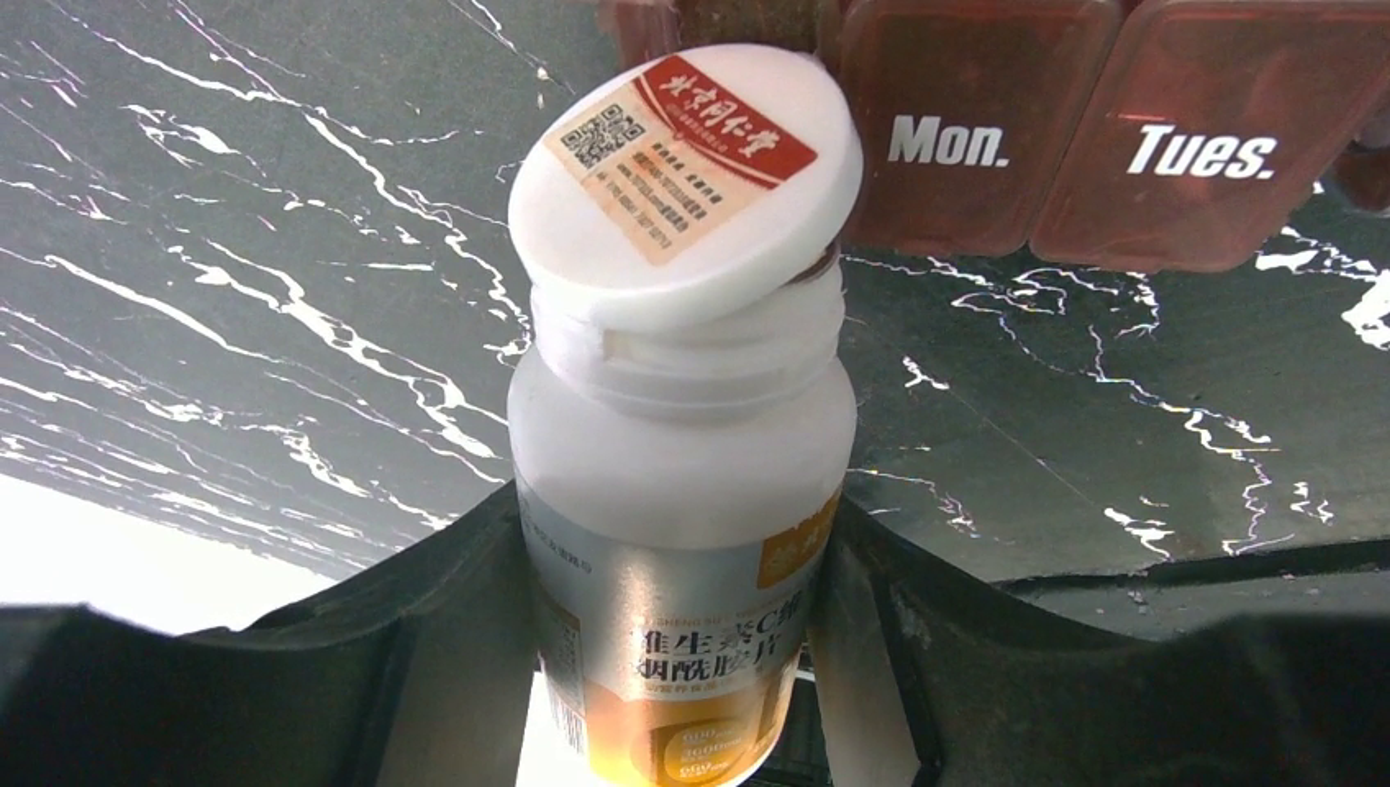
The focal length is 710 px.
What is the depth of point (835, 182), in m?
0.073
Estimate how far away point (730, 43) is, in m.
0.085
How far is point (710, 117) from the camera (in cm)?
8.0
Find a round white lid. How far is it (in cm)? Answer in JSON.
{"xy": [630, 282], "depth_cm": 7.1}
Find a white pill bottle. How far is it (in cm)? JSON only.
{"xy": [687, 184], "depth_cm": 7.6}
